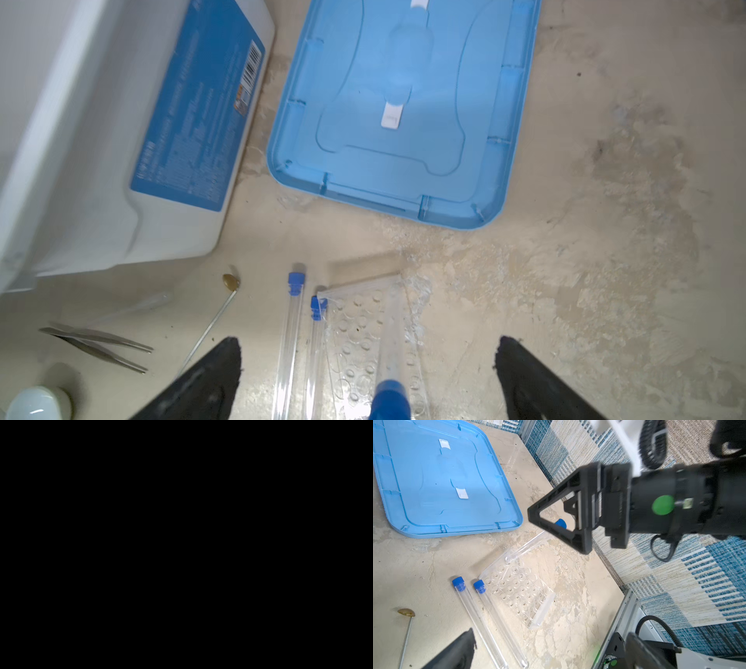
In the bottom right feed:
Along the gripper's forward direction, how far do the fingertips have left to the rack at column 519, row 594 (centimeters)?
18.5 centimeters.
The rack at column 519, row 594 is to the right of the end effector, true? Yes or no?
No.
